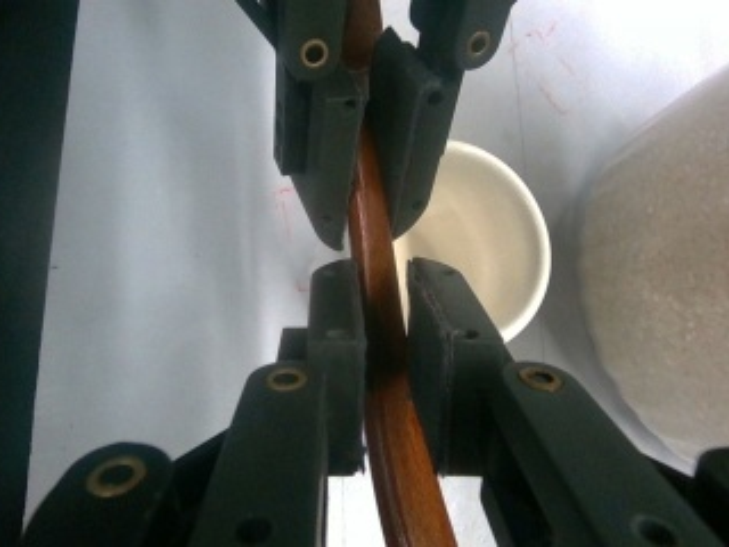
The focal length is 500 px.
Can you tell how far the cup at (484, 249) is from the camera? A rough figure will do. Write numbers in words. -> Seventeen centimetres.
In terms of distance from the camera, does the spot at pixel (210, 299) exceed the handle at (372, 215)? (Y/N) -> Y.
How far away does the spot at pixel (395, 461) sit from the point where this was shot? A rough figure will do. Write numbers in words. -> Nine centimetres.
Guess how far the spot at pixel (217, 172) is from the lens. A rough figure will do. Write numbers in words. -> Twenty centimetres.
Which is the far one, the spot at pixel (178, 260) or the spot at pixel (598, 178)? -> The spot at pixel (598, 178).
